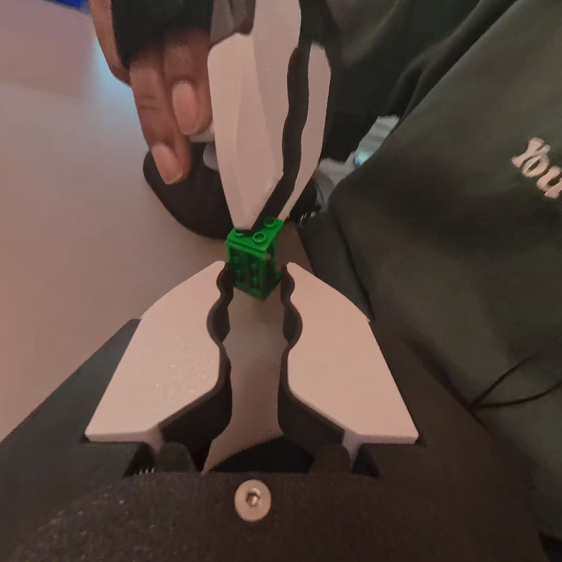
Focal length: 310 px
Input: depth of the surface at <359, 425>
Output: 2.6 inches
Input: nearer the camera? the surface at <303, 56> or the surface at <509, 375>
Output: the surface at <303, 56>
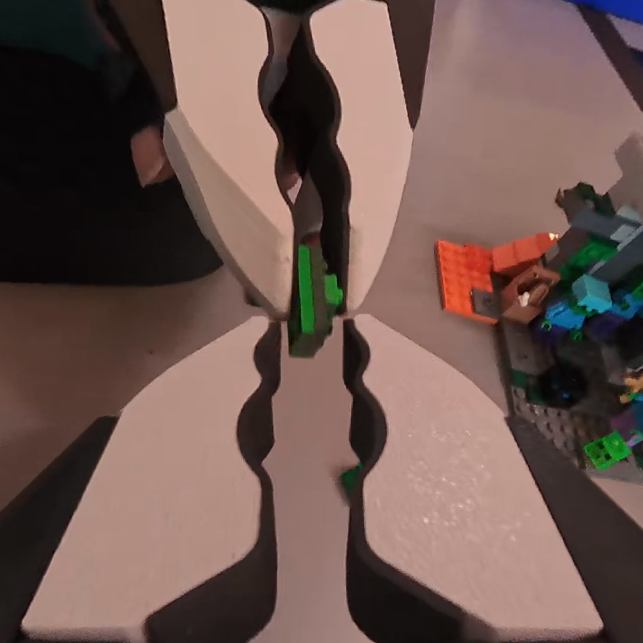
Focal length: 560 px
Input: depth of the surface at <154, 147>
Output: 6.2 inches
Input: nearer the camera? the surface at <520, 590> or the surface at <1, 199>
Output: the surface at <520, 590>
